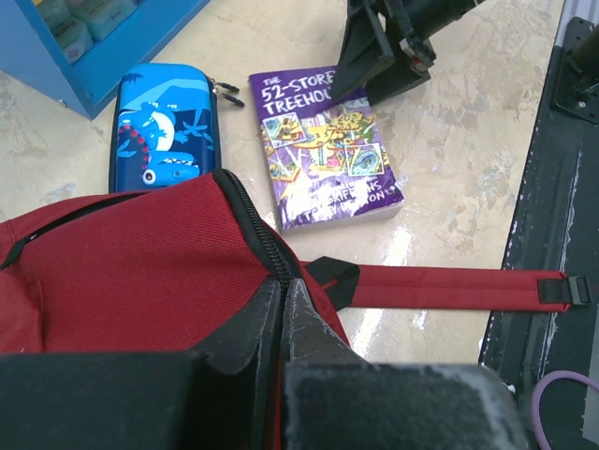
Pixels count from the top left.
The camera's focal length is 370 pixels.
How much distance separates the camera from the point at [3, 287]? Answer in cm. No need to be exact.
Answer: About 24 cm from the camera.
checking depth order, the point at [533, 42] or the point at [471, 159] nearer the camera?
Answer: The point at [471, 159], by the look of it.
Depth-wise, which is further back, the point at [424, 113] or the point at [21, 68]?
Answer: The point at [424, 113], it's more distant.
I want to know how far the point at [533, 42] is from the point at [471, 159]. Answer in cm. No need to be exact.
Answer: It comes to 26 cm.
